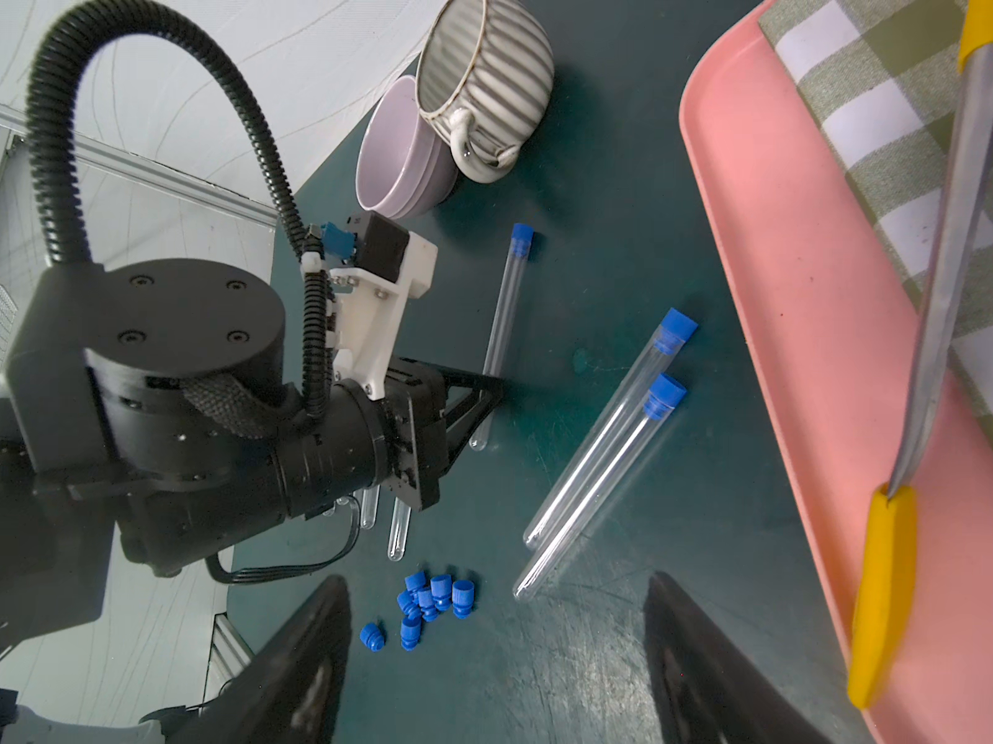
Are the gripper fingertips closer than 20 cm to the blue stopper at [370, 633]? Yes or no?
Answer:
No.
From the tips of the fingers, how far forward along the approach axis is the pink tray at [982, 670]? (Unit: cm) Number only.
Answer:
1.7
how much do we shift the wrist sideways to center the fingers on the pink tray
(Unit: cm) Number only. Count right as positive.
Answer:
+15.7
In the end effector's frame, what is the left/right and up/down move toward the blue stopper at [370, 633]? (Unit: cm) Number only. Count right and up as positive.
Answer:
[-10.9, -28.2]
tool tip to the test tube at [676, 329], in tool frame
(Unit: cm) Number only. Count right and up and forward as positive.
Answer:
[+9.6, +0.4, +14.2]
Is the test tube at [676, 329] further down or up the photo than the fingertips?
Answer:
Up.
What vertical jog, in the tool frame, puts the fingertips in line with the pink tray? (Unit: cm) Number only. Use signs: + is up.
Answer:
-5.5
